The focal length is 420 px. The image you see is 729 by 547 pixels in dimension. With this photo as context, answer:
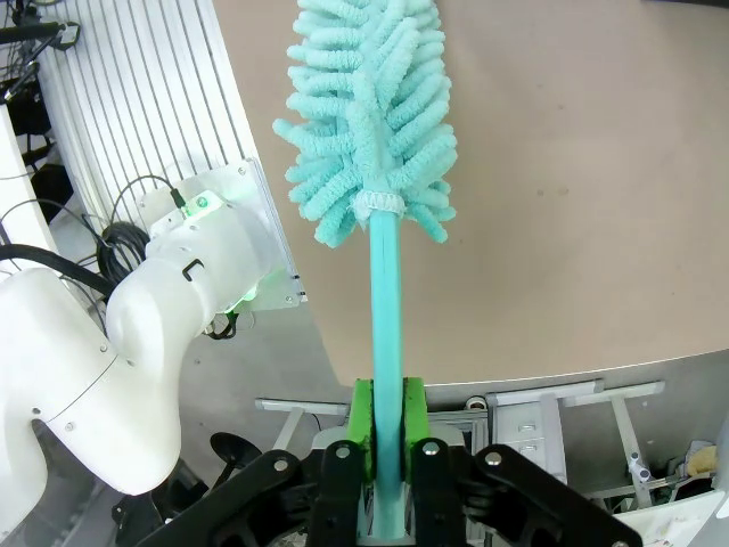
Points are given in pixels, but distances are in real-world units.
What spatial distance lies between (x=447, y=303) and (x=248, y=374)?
1.37m

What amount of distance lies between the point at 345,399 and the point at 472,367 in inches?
45.21

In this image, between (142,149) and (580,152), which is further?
(142,149)

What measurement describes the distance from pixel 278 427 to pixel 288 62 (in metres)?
1.66

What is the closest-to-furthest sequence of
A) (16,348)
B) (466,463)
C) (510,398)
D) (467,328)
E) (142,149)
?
(466,463) → (16,348) → (467,328) → (142,149) → (510,398)

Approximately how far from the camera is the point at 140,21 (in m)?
0.42

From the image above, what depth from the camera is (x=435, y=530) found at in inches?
2.90

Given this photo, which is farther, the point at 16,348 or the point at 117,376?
the point at 117,376

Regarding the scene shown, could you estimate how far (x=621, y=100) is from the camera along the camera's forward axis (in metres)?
0.27

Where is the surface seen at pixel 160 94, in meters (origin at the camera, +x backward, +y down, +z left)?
(-0.469, -0.253, 0.255)

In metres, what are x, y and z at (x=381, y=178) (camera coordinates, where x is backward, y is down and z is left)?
(-0.131, -0.035, -0.009)

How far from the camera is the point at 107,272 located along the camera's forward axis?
2.024ft

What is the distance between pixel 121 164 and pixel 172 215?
0.14 meters

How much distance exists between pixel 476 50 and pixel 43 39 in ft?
1.84

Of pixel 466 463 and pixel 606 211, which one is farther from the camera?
pixel 606 211

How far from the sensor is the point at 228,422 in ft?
6.13

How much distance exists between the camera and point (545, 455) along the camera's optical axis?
1.16 m

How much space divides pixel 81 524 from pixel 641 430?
3033 mm

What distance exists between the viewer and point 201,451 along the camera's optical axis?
2.12m

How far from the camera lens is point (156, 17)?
410mm

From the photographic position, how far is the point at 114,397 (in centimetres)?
31.6

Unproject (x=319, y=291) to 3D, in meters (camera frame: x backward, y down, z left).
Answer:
(-0.475, 0.006, 0.039)

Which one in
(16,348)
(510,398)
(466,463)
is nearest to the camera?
(466,463)
